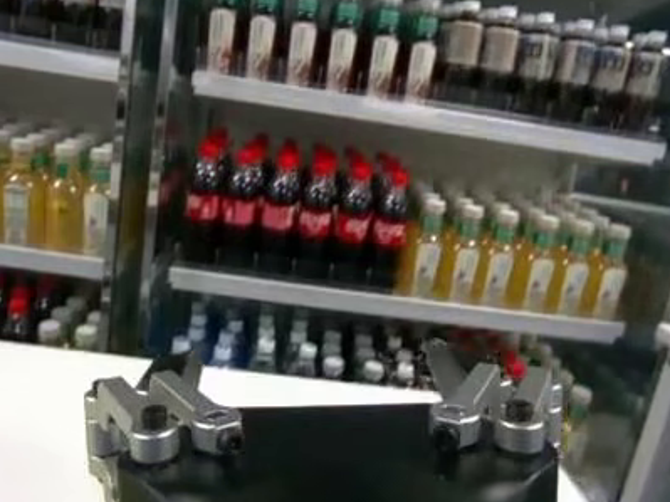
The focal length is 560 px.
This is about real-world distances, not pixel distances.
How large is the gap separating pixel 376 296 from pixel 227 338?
0.32m

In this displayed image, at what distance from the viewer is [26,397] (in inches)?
17.49

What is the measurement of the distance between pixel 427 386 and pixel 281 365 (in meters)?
0.29

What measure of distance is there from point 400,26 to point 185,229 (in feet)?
1.77

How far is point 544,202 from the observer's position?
1241 millimetres

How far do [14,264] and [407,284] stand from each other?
28.74 inches

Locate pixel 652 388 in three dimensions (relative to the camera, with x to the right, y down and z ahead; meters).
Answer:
(0.561, 0.243, 1.018)

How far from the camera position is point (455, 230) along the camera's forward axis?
3.521ft

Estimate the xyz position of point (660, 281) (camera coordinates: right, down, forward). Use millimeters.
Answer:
(591, 55, 1043)

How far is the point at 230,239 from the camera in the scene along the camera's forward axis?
1038 mm

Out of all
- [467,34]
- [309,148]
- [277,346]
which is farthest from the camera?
[309,148]

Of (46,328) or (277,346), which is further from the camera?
(277,346)

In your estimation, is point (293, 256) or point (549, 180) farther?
point (549, 180)

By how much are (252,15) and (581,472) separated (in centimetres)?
112.7

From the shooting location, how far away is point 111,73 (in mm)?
940

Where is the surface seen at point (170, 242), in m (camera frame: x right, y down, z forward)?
(-0.300, -0.015, 0.999)

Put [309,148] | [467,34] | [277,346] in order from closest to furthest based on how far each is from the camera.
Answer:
1. [467,34]
2. [277,346]
3. [309,148]

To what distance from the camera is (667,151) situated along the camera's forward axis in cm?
106.6

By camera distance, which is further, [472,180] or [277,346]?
[472,180]

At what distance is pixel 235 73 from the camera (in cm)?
99.9

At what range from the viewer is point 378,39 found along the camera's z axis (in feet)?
3.23

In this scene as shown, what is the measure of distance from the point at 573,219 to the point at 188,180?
0.75 metres

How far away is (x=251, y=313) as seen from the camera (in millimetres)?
1271
